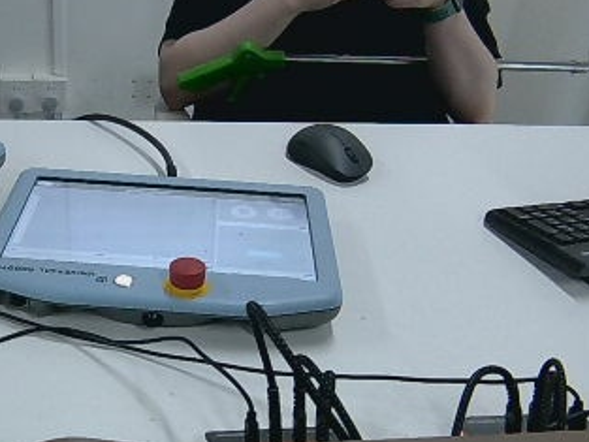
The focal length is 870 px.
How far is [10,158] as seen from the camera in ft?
3.067

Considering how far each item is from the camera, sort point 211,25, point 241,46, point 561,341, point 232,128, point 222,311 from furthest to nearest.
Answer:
point 211,25 > point 241,46 > point 232,128 > point 561,341 > point 222,311

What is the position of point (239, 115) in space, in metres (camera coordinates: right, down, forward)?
(-0.091, -0.173, 1.444)

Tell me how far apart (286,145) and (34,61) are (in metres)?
1.394

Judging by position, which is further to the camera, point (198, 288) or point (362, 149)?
point (362, 149)

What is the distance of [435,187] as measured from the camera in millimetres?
1011

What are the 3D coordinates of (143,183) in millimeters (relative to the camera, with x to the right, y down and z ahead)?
(-148, -37, 848)

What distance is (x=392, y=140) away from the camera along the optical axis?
111.9 centimetres

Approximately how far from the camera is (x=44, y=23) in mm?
2211

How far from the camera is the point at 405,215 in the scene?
937mm

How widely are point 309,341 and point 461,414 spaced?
19.3 cm

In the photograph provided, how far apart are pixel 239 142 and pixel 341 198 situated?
0.178m

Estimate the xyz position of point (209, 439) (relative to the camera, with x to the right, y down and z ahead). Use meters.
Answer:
(-0.054, 0.142, 0.555)

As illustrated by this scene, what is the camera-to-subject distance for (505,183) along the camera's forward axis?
3.417 feet

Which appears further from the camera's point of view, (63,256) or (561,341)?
(561,341)

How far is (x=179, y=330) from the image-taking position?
0.685m

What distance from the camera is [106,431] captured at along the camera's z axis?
57.3 centimetres

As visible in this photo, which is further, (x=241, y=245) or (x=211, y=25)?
(x=211, y=25)

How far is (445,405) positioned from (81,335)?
0.281m

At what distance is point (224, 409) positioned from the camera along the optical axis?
0.613 metres

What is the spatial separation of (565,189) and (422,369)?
0.442 metres

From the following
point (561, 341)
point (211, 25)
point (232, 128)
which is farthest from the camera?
point (211, 25)

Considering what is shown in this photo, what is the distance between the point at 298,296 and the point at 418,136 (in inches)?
19.68
